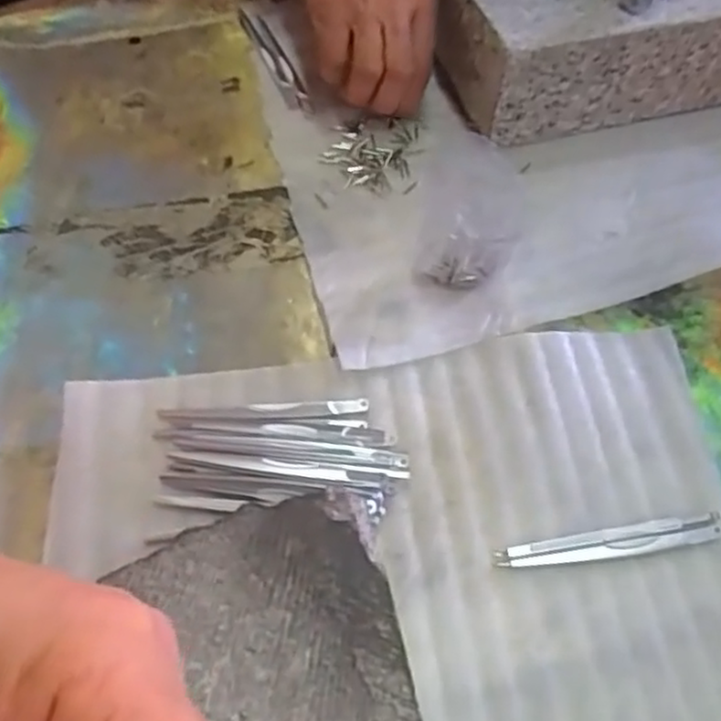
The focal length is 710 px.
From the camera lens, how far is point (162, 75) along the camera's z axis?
485 millimetres

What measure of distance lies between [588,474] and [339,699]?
161mm

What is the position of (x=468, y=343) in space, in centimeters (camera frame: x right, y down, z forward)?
(5.8, -1.0, 38.0)

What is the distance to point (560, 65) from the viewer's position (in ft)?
1.317

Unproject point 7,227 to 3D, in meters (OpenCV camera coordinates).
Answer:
(-0.203, -0.077, 0.421)

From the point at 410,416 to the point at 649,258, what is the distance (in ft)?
0.563

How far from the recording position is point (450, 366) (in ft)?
1.230

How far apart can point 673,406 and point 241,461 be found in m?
0.222

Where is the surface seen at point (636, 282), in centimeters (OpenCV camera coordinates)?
(15.6, -4.4, 39.1)

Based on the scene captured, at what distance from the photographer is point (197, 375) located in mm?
374

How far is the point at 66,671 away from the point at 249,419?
0.668ft

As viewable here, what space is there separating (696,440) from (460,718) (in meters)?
0.179

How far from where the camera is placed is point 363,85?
0.420 meters

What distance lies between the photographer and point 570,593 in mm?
320

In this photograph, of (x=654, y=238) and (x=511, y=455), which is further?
(x=654, y=238)

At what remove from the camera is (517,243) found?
412 millimetres

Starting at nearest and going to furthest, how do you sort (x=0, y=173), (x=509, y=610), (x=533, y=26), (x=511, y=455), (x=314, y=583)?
(x=314, y=583) < (x=509, y=610) < (x=511, y=455) < (x=533, y=26) < (x=0, y=173)

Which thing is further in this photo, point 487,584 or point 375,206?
point 375,206

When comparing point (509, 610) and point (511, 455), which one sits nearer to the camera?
point (509, 610)

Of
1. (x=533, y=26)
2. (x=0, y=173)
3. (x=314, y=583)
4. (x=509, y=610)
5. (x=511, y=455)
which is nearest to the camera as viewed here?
(x=314, y=583)

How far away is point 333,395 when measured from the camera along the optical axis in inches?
14.30

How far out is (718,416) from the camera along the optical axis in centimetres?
36.7

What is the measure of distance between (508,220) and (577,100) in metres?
0.094
